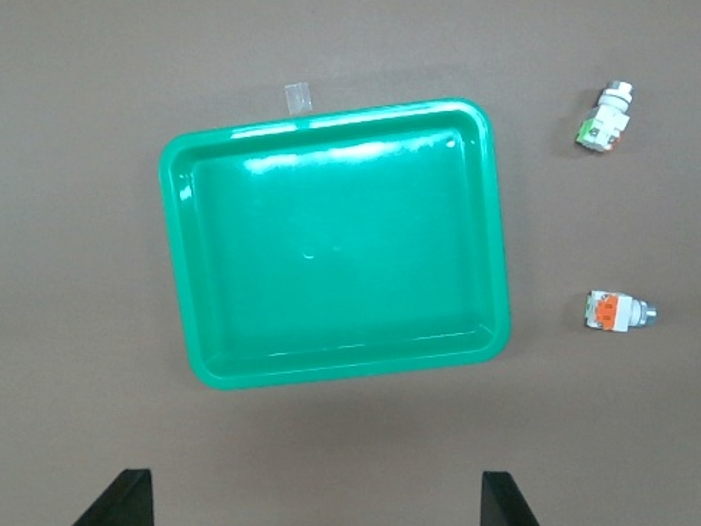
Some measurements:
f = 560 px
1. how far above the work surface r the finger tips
43.5 centimetres
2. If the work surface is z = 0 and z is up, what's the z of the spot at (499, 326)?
3.0 centimetres
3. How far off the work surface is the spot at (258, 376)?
3.9 centimetres
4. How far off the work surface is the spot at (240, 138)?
2.7 centimetres
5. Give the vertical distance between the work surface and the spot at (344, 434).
0.0 centimetres
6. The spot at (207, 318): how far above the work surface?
1.9 centimetres
